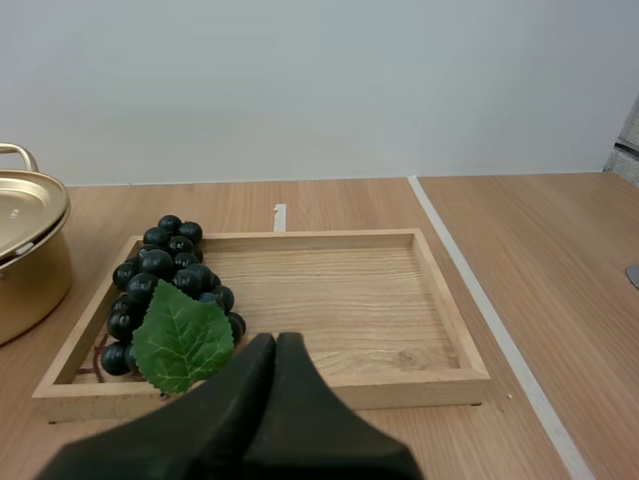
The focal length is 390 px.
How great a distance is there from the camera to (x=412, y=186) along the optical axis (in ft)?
1.552

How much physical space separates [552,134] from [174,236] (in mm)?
451

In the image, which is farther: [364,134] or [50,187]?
[364,134]

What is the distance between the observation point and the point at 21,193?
0.311 meters

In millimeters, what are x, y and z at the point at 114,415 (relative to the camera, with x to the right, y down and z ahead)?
(-123, 102, 227)

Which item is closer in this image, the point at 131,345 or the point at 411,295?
the point at 131,345

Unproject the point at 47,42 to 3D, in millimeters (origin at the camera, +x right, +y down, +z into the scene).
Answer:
(-273, -200, 381)

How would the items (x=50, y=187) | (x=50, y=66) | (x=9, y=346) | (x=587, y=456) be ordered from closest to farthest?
1. (x=587, y=456)
2. (x=9, y=346)
3. (x=50, y=187)
4. (x=50, y=66)

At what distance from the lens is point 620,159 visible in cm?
48.9

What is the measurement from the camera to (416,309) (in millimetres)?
292

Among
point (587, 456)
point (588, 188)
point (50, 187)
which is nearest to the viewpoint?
point (587, 456)

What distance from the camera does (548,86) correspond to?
0.435 meters

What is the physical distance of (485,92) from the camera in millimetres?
436

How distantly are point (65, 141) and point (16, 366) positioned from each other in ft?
0.932

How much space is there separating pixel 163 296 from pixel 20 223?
14.1cm

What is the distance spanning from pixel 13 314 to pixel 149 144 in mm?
247

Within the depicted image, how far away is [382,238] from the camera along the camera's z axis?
34.9 cm

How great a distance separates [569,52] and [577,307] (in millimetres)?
288

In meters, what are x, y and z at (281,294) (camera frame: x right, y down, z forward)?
(-0.032, 0.040, 0.305)

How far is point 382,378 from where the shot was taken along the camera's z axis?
0.226 m

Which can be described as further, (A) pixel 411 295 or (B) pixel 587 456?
(A) pixel 411 295

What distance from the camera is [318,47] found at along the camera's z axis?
0.398 meters

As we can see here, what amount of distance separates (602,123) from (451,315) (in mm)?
376
